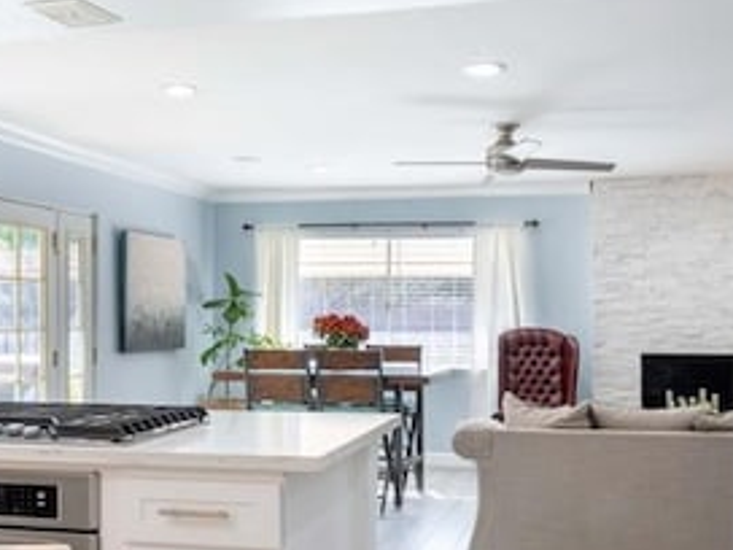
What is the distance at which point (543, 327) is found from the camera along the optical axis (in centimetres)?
711

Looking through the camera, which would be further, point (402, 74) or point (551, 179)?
point (551, 179)

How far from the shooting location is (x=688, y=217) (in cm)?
679

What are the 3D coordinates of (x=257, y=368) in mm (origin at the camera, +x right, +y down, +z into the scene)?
(-744, 650, 5885)

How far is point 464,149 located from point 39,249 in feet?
9.42

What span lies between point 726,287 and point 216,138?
4.12 meters

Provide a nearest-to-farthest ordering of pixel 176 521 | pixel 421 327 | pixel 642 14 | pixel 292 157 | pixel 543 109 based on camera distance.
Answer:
pixel 176 521
pixel 642 14
pixel 543 109
pixel 292 157
pixel 421 327

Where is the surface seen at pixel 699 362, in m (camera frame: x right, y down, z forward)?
(2.65, 0.70, 6.57)

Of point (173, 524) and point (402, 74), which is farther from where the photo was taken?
point (402, 74)

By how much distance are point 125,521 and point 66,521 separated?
16cm

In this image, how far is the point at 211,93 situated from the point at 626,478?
2783mm

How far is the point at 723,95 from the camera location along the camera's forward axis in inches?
174

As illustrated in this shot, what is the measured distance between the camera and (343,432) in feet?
8.24

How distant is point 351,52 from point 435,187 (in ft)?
11.8

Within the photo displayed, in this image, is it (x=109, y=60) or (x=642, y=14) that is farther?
(x=109, y=60)

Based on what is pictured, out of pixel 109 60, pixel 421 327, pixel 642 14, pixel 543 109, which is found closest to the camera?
pixel 642 14

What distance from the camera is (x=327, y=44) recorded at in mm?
3694

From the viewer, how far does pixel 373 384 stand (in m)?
5.63

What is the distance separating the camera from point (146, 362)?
6.73 m

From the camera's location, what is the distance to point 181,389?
7.28 meters

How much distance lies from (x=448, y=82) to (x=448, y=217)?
126 inches

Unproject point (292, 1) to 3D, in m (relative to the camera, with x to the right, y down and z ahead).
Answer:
(-0.23, -0.87, 2.82)

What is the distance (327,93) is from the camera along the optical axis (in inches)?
176
